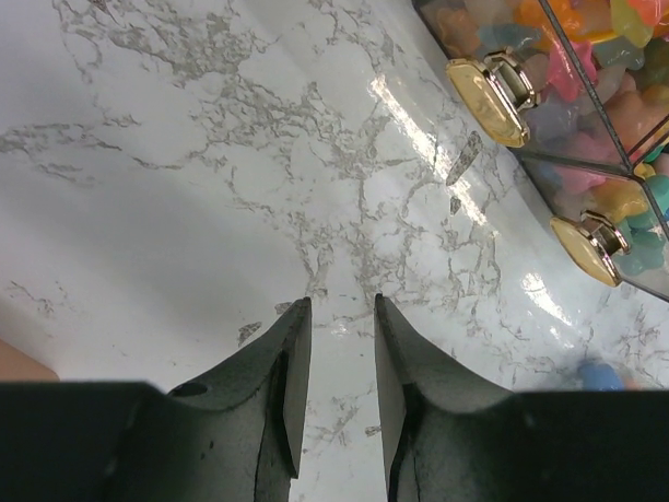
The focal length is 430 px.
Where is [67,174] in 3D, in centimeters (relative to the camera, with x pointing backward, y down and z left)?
(-16.2, -2.9, 10.0)

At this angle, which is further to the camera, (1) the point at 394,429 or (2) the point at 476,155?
(2) the point at 476,155

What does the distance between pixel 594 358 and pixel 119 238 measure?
0.863ft

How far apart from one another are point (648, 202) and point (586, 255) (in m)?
0.043

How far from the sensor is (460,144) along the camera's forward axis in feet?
0.627

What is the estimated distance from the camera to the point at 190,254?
181 millimetres

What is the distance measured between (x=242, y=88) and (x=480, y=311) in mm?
157

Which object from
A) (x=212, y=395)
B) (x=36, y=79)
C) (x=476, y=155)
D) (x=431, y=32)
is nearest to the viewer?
(x=212, y=395)

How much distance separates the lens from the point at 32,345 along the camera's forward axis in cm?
17.9

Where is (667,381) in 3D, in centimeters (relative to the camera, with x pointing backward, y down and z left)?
(-27.1, 8.5, -21.8)

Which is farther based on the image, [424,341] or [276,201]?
[276,201]

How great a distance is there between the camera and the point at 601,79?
17.3cm

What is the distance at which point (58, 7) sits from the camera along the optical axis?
5.75 inches

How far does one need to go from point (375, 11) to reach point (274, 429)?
0.158m

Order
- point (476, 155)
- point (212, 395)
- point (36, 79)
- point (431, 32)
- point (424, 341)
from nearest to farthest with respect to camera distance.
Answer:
point (212, 395)
point (424, 341)
point (36, 79)
point (431, 32)
point (476, 155)

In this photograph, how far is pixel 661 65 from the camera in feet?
0.580

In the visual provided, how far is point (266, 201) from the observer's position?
7.13 inches

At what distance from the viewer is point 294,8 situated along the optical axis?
16.1cm

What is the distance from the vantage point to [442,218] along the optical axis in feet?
0.657

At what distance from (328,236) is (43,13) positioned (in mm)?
129

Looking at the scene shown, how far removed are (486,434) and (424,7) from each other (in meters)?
0.166

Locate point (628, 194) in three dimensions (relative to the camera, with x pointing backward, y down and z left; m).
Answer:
(-0.153, -0.021, -0.108)

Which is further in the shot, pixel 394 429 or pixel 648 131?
pixel 648 131
